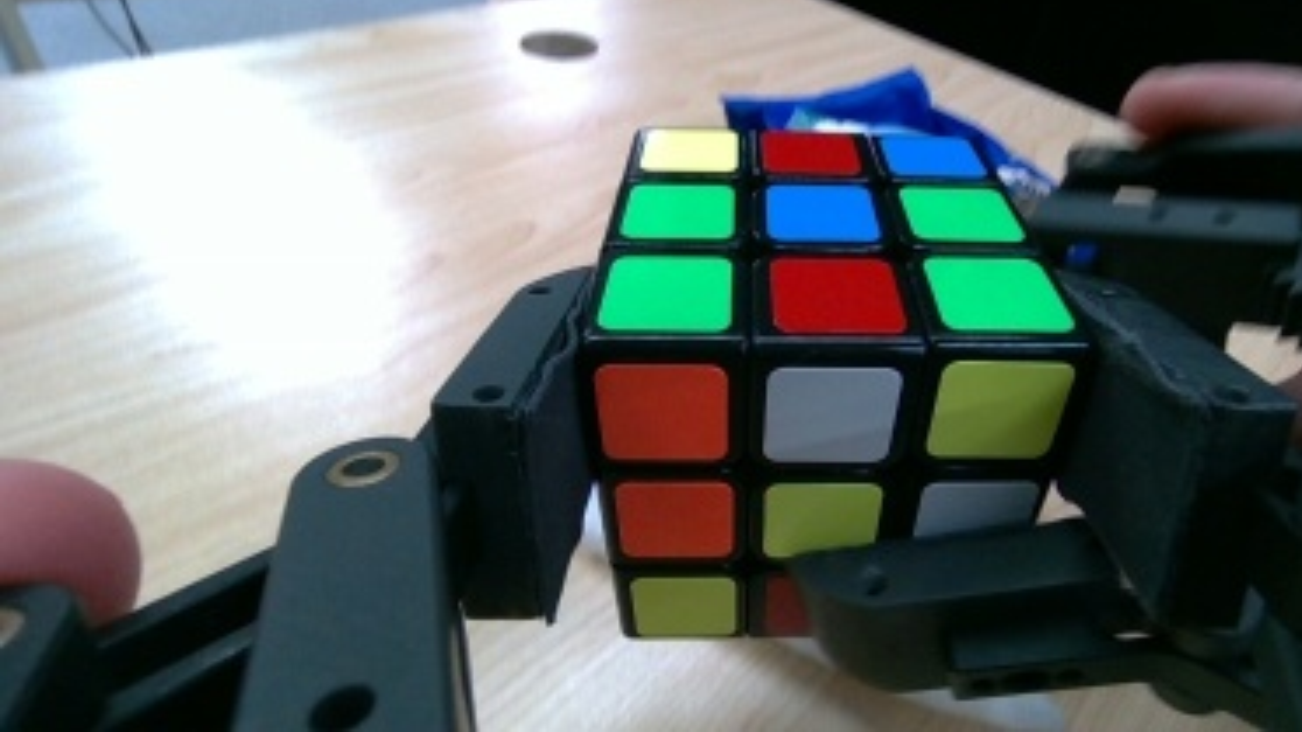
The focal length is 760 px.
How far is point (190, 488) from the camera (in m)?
0.208
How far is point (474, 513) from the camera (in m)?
0.073
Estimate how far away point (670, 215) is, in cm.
9.5
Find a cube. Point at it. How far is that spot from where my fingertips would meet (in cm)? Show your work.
Where the fingertips would meet: pixel (809, 325), depth ≈ 11.2 cm
Cube: pixel (834, 401), depth ≈ 8.1 cm
Forward = object depth − fingertip depth = 8.1 − 11.2 = -3.1 cm
Right of the fingertips ≈ 0.0 cm
Down from the fingertips ≈ 0.8 cm
Straight-line distance = √(forward² + right² + down²) = √((-3.1)² + 0.0² + 0.8²) = 3.2 cm
